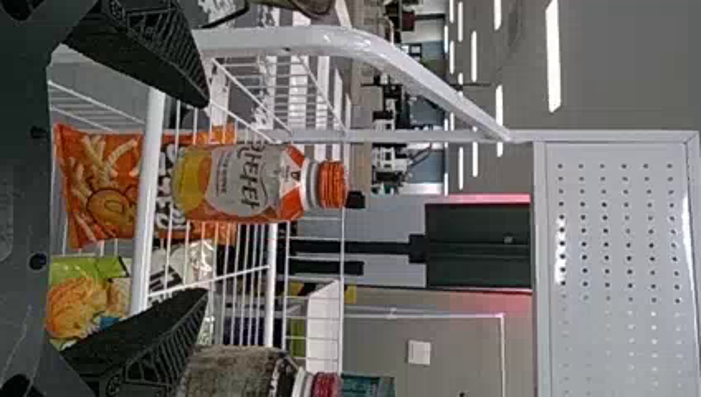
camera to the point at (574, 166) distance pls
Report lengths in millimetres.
444 mm
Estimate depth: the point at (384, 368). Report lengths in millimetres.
2024 mm
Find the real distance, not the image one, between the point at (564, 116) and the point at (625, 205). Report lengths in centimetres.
361.9 cm
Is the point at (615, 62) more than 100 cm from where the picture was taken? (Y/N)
Y
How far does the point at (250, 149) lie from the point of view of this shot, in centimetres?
26.9 cm
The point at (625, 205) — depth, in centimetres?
43.5 cm
